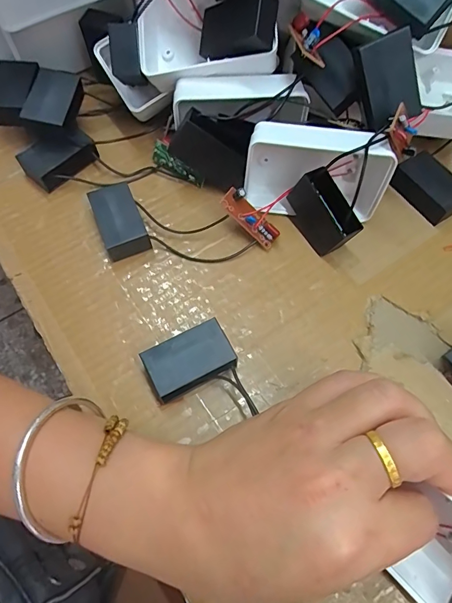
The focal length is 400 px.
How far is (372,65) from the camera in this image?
0.23 m

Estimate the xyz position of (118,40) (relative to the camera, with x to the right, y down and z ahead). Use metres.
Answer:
(-0.065, -0.158, 0.240)

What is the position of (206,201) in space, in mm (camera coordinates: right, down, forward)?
(-14, -71, 282)

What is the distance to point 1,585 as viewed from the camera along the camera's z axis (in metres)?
0.28

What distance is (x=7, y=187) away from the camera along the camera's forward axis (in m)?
0.29

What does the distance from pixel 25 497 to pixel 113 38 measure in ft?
0.82

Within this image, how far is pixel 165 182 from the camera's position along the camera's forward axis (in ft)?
0.95

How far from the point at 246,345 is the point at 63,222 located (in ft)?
0.50

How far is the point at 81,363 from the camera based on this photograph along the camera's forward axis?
0.23 m

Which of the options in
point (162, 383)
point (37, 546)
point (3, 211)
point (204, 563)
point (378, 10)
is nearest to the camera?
point (204, 563)

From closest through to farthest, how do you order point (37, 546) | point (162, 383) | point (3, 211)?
point (162, 383), point (3, 211), point (37, 546)

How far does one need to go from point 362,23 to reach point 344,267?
0.15 metres

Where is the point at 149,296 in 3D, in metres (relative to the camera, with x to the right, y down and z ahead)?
(-0.048, -0.003, 0.248)

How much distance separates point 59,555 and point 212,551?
0.801 ft

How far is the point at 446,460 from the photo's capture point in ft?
0.44

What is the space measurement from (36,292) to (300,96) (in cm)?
21.1

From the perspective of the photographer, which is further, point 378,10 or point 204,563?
point 378,10

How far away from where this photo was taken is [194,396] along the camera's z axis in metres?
0.23

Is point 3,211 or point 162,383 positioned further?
point 3,211

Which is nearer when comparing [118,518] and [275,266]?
[118,518]

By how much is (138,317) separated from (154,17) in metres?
0.20

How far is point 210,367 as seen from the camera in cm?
21.4

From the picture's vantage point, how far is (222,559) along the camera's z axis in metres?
0.14
